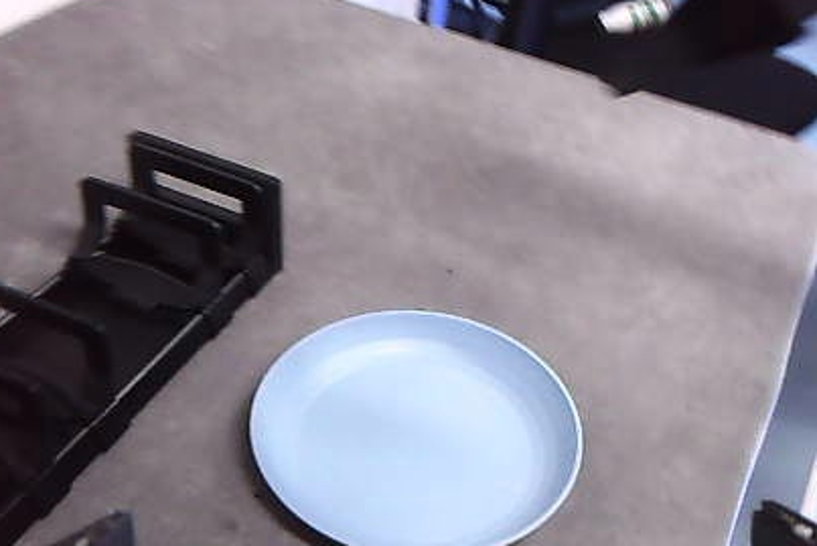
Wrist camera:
Would panning the wrist camera slightly right bring the rack at pixel 25,392 nearer the image centre?
Answer:
No.
I want a half-size crop that excludes the part of the rack at pixel 25,392. Which half do I discard, right or left?
Answer:
Left.
